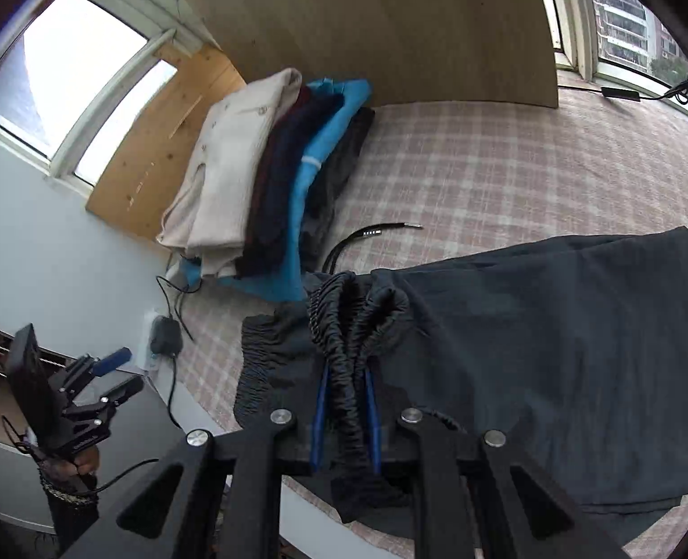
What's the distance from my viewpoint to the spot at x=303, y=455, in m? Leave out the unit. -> 0.06
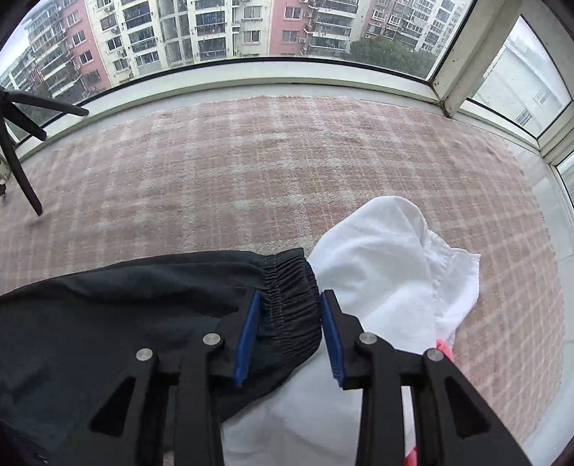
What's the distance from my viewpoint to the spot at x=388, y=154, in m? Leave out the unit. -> 0.24
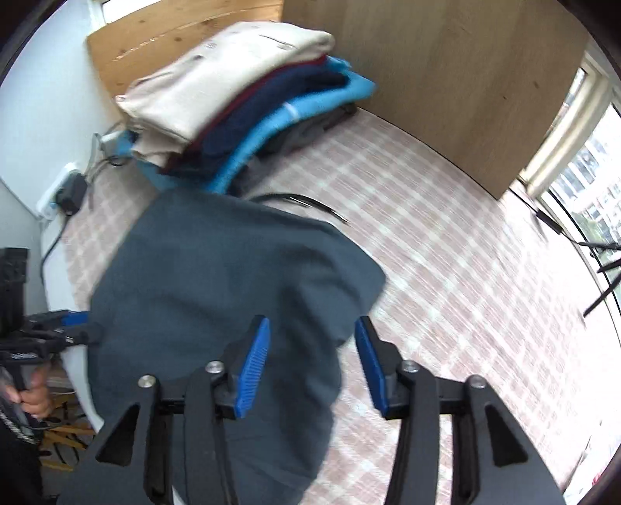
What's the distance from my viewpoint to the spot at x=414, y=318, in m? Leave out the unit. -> 0.19
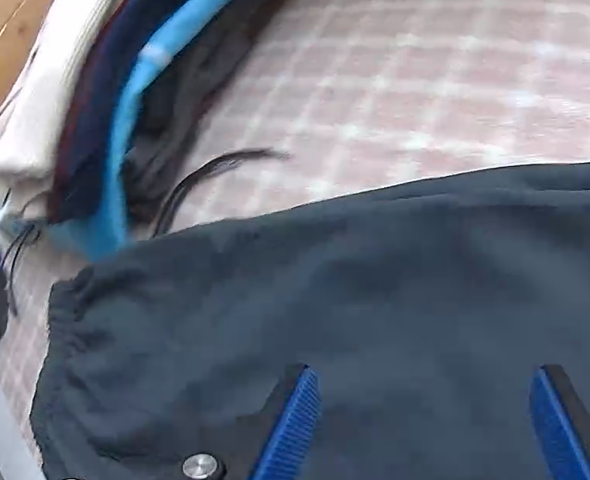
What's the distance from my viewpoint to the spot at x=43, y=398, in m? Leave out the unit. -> 0.31
